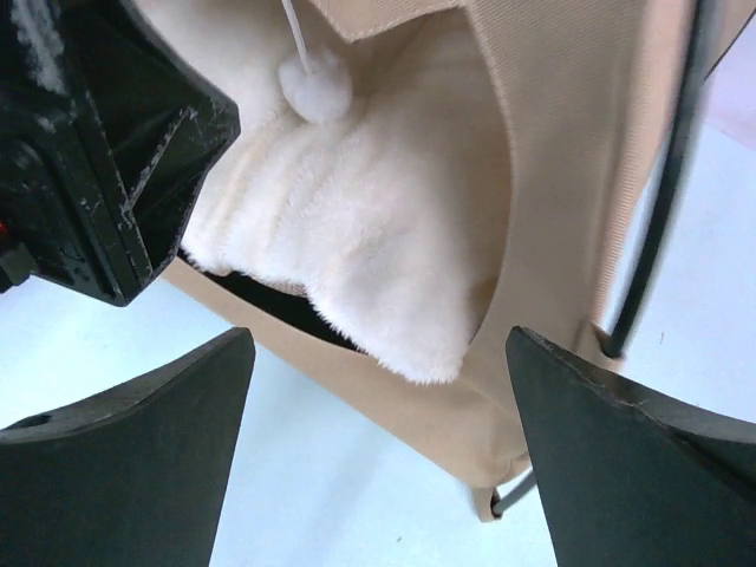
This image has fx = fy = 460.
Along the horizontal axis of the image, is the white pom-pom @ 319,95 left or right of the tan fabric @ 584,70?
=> Left
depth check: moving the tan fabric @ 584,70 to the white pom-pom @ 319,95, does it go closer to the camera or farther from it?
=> Farther
